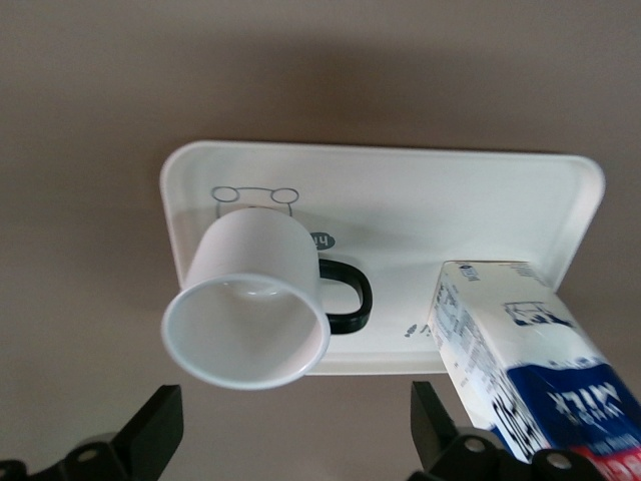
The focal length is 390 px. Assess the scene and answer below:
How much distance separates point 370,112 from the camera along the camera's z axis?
246 mm

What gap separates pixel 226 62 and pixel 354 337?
244 millimetres

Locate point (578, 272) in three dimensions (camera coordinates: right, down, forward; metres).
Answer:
(0.216, 0.023, 0.326)

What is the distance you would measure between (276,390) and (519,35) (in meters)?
0.352

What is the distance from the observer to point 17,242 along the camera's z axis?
28.1 cm

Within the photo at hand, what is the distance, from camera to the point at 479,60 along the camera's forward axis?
0.232m

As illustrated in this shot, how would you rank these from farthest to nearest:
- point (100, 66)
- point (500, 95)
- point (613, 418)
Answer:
point (500, 95), point (100, 66), point (613, 418)

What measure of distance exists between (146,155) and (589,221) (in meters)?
0.329

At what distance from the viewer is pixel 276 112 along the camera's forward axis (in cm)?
24.3

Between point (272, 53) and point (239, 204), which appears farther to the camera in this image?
point (239, 204)

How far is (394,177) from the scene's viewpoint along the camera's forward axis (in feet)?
0.882

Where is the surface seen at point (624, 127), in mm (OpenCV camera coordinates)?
(203, -79, 260)

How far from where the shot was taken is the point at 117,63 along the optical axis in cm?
22.2

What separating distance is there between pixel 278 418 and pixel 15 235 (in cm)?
29.3

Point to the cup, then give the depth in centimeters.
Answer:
(250, 306), 30.2 centimeters

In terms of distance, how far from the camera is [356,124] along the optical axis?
24.9 cm

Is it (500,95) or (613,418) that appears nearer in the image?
(613,418)

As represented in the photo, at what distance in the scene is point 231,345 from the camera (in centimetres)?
26.3
